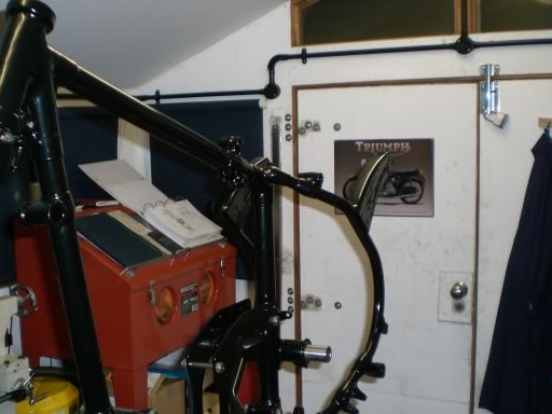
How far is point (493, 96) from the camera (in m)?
2.725
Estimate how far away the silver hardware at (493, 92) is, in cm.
274.6
